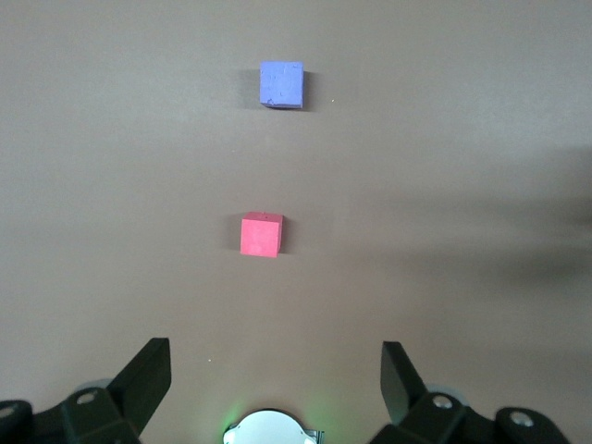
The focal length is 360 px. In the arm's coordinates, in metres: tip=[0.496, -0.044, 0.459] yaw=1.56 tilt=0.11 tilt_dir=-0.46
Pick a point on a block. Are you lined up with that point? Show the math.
Block: pixel (282, 78)
Where the gripper would land: (305, 211)
Offset right in the picture ≈ -0.028 m
Offset up in the picture ≈ 0.207 m
Picture right, in the arm's axes = (cos(yaw), sin(yaw)) = (cos(1.56), sin(1.56)) = (0.011, 1.000)
Picture up, in the arm's axes = (-sin(yaw), cos(yaw)) = (-1.000, 0.011)
Move = offset right × picture right + offset up × picture up = -0.028 × (0.011, 1.000) + 0.207 × (-1.000, 0.011) = (-0.207, -0.026) m
Target = tip + move = (0.496, -0.044) + (-0.207, -0.026) = (0.289, -0.070) m
Length of the move = √((-0.207)² + (-0.026)²) = 0.209 m
Lined up (within 0.02 m)? 0.209 ≥ 0.02, so no
